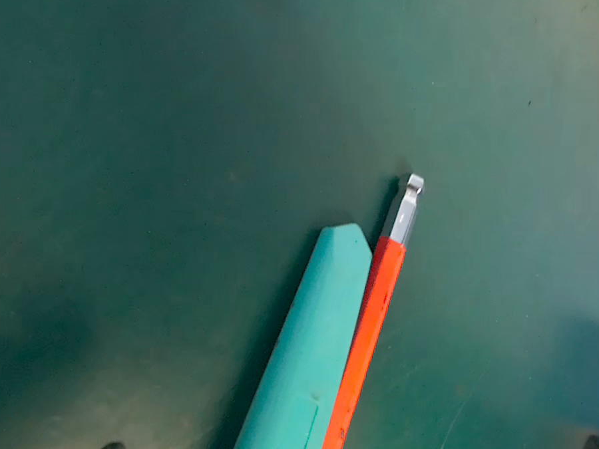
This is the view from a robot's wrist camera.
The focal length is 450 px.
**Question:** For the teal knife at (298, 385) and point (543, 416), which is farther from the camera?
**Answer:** point (543, 416)

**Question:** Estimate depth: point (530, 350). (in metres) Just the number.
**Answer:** 0.234

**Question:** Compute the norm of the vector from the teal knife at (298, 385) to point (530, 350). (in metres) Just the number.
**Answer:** 0.158

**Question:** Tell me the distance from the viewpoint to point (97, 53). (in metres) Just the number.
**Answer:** 0.118

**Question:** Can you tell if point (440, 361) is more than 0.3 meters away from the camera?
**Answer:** no

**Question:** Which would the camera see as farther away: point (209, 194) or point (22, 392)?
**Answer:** point (209, 194)

